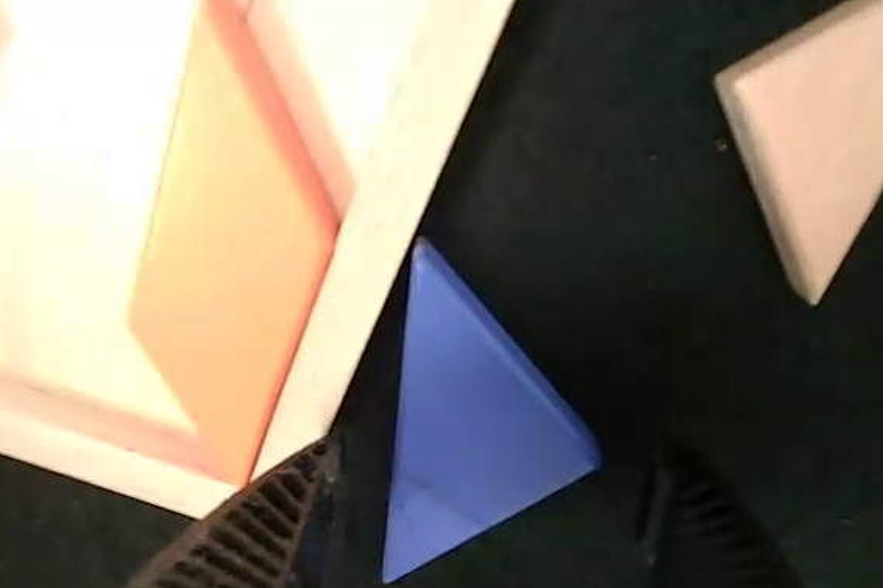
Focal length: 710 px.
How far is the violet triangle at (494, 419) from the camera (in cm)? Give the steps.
Actual span ≈ 3.3 cm
Endpoints: (399, 411), (587, 428)
Apparent span = √((587 - 399)² + (428 - 411)²) = 189 px
Depth = focal length · actual span / apparent span = 710 · 3.3 / 189 = 12.4 cm
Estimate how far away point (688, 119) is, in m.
0.099
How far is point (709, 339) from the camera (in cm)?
11.5
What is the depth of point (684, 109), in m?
0.099
